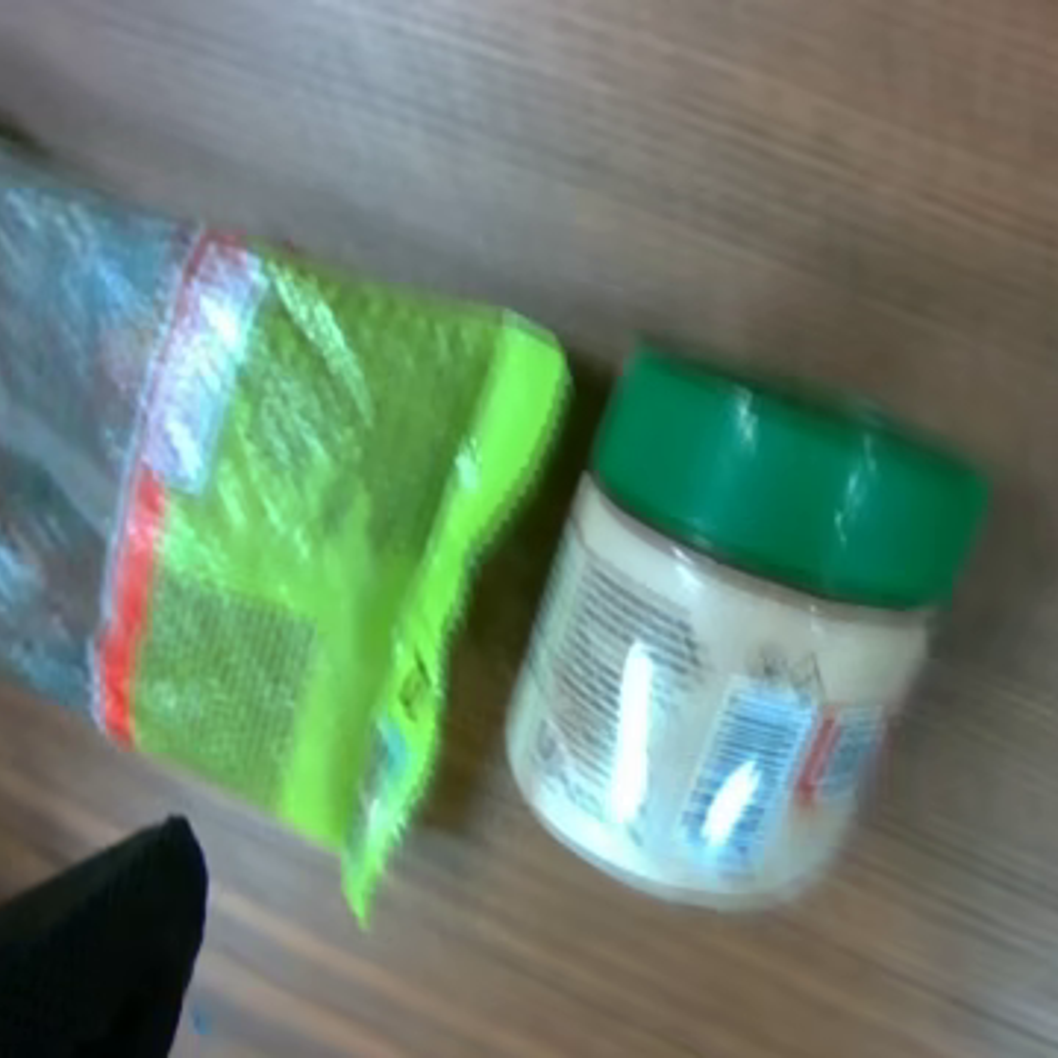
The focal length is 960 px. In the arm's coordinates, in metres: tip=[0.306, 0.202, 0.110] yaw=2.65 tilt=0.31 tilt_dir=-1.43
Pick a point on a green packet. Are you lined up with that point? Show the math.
Green packet: at (177, 509)
Spot straight below the gripper: (728, 692)
Error right in the picture ≈ -0.124 m
Error up in the picture ≈ 0.018 m
Picture right, in the arm's axes = (cos(yaw), sin(yaw)) = (cos(2.65), sin(2.65)) = (-0.882, 0.472)
Picture up, in the arm's axes = (-sin(yaw), cos(yaw)) = (-0.472, -0.882)
Move = error right * picture right + error up * picture up = -0.124 * (-0.882, 0.472) + 0.018 * (-0.472, -0.882) = (0.101, -0.074) m
New position = tip + move = (0.306, 0.202) + (0.101, -0.074) = (0.407, 0.128) m
Length of the move = sqrt(0.101^2 + (-0.074)^2) = 0.125 m
Lined up (within 0.02 m)? 0.125 >= 0.02, so no
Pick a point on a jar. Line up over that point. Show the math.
Jar: at (777, 518)
Spot straight below the gripper: (728, 692)
Error right in the picture ≈ 0.006 m
Error up in the picture ≈ 0.027 m
Picture right, in the arm's axes = (cos(yaw), sin(yaw)) = (cos(2.65), sin(2.65)) = (-0.882, 0.472)
Picture up, in the arm's axes = (-sin(yaw), cos(yaw)) = (-0.472, -0.882)
Move = error right * picture right + error up * picture up = 0.006 * (-0.882, 0.472) + 0.027 * (-0.472, -0.882) = (-0.018, -0.021) m
New position = tip + move = (0.306, 0.202) + (-0.018, -0.021) = (0.288, 0.181) m
Length of the move = sqrt((-0.018)^2 + (-0.021)^2) = 0.028 m
Lined up before the move (within 0.02 m)? 0.028 >= 0.02, so no
